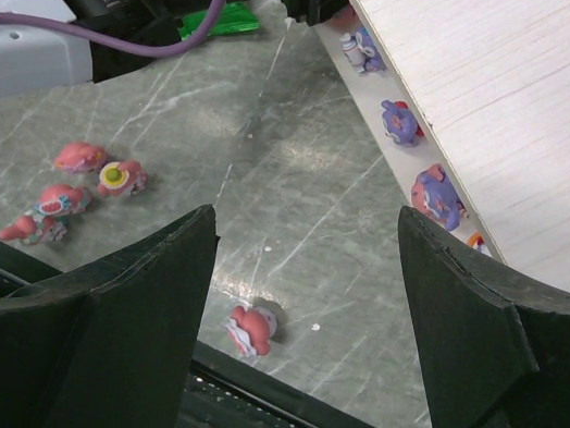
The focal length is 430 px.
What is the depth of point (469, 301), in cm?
7.7
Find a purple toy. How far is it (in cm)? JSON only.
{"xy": [435, 198], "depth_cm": 37.9}
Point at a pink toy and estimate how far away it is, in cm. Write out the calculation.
Pixel: (251, 327)
Endpoints: (227, 323), (271, 336)
Span in pixels = sqrt((271 - 227)**2 + (336 - 323)**2) = 46 px
Real span ~ 4.9 cm
Depth = focal length * real span / span in pixels = 430 * 4.9 / 46 = 45.8 cm
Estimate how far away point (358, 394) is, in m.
0.477
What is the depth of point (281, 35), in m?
0.561
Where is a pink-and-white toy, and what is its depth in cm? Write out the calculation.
Pixel: (79, 156)
Endpoints: (81, 142), (81, 172)
Span in pixels = 172 - 142 = 30 px
Real span ~ 3.8 cm
Depth = focal length * real span / span in pixels = 430 * 3.8 / 30 = 54.5 cm
